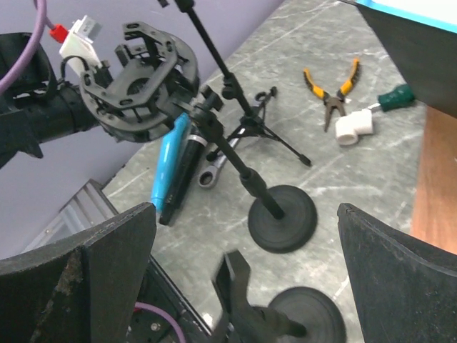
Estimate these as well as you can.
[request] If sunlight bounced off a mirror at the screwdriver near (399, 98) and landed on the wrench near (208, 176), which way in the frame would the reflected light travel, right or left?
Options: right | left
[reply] left
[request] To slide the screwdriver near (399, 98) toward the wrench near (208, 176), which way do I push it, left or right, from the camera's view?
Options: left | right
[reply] left
